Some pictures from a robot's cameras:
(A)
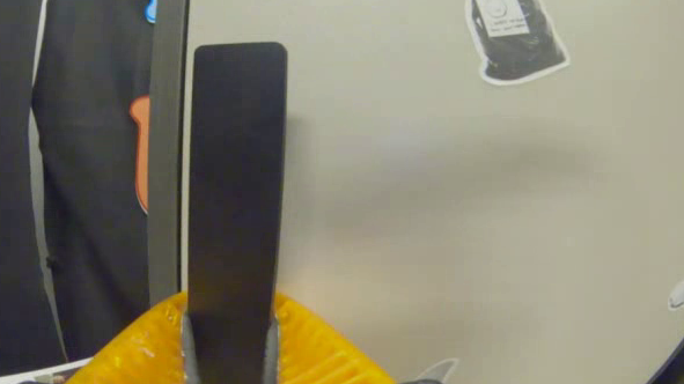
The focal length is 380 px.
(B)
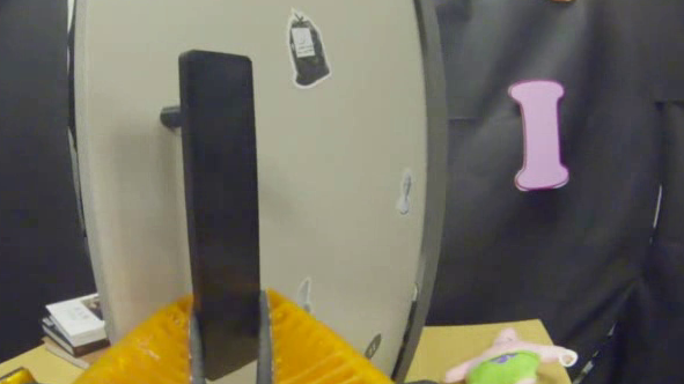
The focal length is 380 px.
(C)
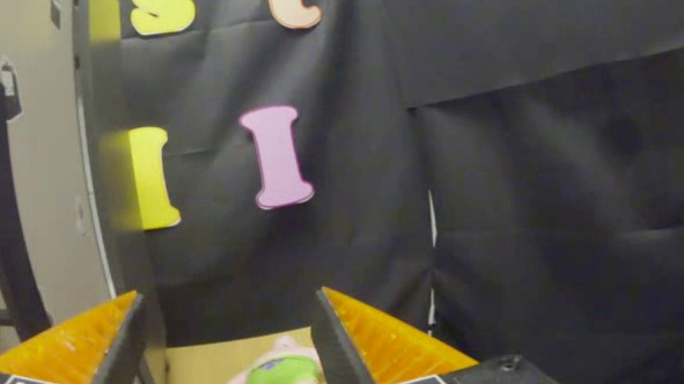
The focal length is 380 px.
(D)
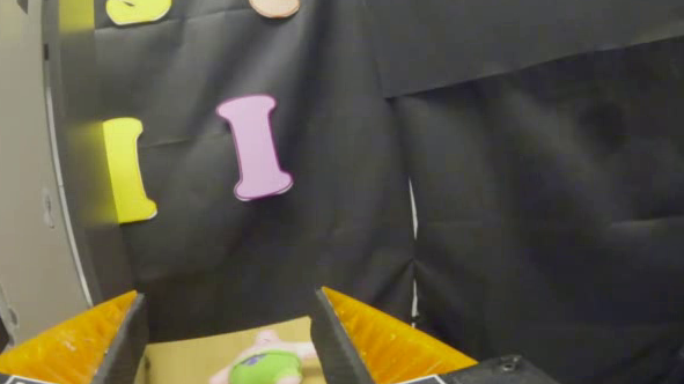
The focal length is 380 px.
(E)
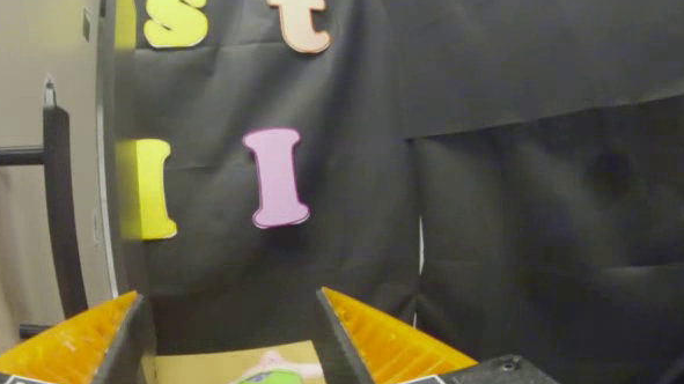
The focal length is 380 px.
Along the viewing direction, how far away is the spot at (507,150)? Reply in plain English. 31.8 inches.
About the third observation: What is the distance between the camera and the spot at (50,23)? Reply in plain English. Roughly 9.5 inches.
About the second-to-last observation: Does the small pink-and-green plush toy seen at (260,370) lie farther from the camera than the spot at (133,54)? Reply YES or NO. NO
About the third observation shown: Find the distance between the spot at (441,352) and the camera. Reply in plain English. I'd estimate 4.2 inches.
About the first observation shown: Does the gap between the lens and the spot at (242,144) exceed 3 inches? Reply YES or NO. YES
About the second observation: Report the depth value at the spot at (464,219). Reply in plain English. 36.3 inches or so.
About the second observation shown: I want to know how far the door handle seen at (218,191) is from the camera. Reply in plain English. Roughly 4.6 inches.
